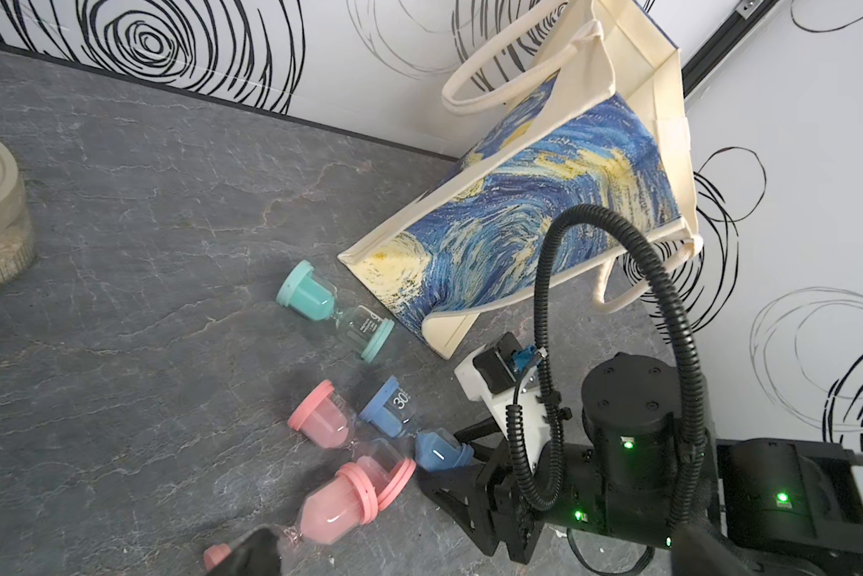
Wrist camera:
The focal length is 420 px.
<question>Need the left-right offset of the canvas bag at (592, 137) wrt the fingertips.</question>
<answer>8.9 cm right</answer>
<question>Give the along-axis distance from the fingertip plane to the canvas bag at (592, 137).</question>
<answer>26.9 cm</answer>
